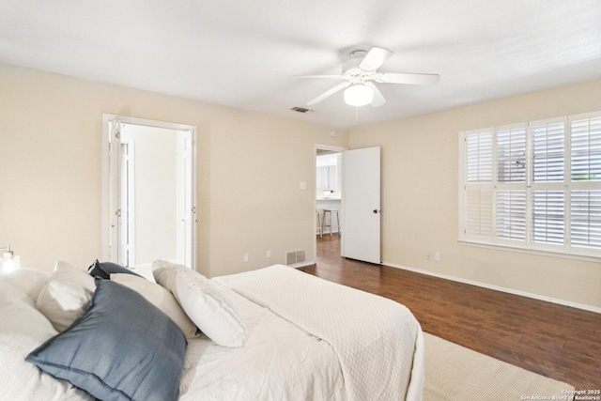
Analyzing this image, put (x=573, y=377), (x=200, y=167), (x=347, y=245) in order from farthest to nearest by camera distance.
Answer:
(x=347, y=245)
(x=200, y=167)
(x=573, y=377)

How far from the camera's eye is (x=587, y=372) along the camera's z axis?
7.06ft

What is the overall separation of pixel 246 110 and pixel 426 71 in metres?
2.52

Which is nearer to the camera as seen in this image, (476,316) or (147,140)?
(476,316)

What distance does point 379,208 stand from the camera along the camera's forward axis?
532cm

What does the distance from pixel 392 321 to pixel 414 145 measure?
3845 millimetres

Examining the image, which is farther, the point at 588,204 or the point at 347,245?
the point at 347,245

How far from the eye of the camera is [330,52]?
2615 millimetres

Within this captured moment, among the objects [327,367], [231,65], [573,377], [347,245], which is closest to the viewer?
[327,367]

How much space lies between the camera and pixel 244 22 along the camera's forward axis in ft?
7.17

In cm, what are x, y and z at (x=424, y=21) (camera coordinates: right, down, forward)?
(90, -130, 215)

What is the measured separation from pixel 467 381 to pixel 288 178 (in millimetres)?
3602

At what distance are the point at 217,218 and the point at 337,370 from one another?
319 centimetres

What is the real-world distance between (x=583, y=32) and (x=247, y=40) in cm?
262

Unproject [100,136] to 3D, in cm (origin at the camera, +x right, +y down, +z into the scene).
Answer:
(-223, -71, 332)

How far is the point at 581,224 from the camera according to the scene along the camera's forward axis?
3.34 meters

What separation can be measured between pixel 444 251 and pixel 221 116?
385cm

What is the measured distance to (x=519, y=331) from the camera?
2.77m

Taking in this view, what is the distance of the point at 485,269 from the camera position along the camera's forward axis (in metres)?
4.09

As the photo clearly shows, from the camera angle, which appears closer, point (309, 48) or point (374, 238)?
point (309, 48)

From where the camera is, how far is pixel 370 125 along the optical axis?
549 cm

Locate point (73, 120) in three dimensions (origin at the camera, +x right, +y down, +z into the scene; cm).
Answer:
(-241, -85, 316)

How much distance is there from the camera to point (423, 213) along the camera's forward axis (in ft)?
15.7
